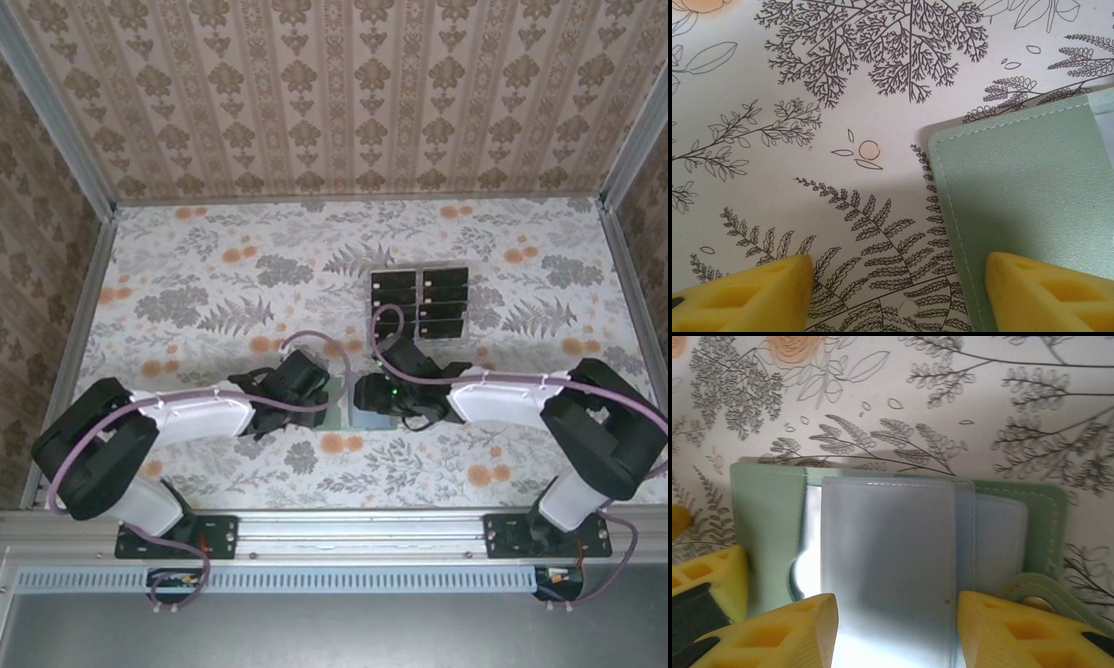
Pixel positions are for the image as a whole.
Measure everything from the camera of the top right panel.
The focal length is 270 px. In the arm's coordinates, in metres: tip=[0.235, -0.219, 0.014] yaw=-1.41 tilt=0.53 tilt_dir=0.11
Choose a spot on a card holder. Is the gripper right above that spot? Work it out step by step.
Card holder: at (1017, 194)
Spot straight below the gripper: (900, 263)
Offset right in the image ≈ 0.040 m
Offset up in the image ≈ 0.024 m
Image right, in the arm's axes = (cos(yaw), sin(yaw)) = (cos(-1.41), sin(-1.41)) = (0.160, -0.987)
Image up, in the arm's axes = (-sin(yaw), cos(yaw)) = (0.987, 0.160)
Move = offset right · image right + offset up · image up = 0.040 · (0.160, -0.987) + 0.024 · (0.987, 0.160) = (0.030, -0.036) m
Goal = tip + move = (0.235, -0.219) + (0.030, -0.036) = (0.265, -0.255) m
Length of the move = √(0.030² + (-0.036)²) = 0.047 m
Lined up (within 0.02 m)? 0.047 ≥ 0.02, so no
